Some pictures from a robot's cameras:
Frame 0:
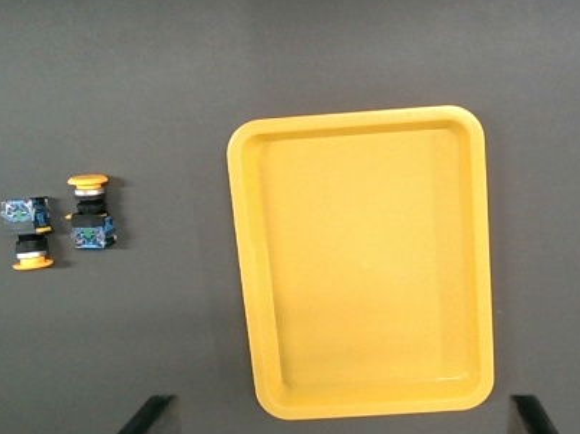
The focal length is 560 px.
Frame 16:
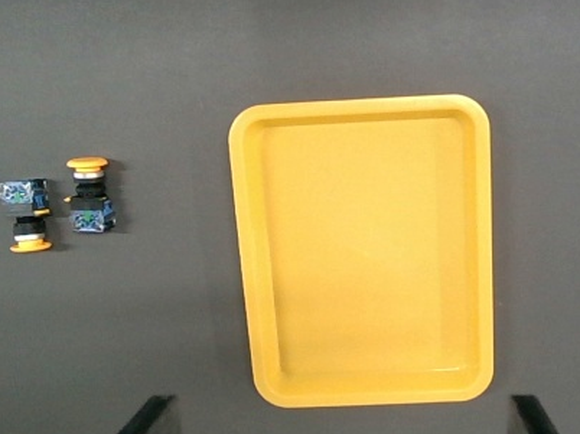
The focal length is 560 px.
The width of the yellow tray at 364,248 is 27 centimeters.
